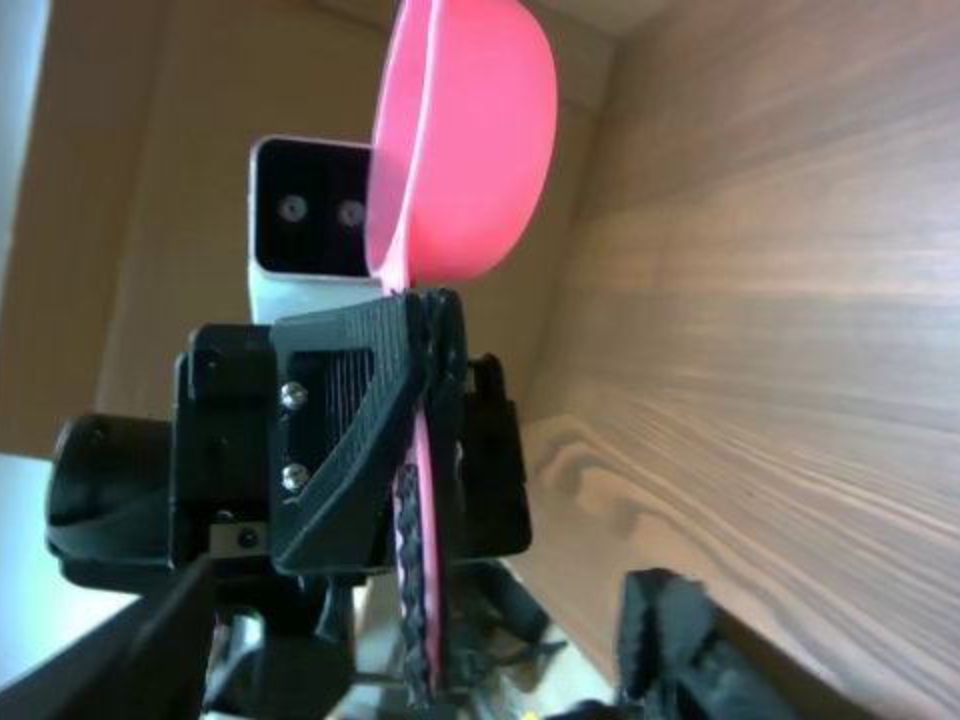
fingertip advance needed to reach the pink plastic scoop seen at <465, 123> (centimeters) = 6.4
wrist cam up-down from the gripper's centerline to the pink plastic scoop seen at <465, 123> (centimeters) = up by 6.0
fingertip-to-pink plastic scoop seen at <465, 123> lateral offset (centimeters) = right by 0.7
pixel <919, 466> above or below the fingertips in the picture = above
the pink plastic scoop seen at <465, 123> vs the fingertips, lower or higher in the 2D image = higher
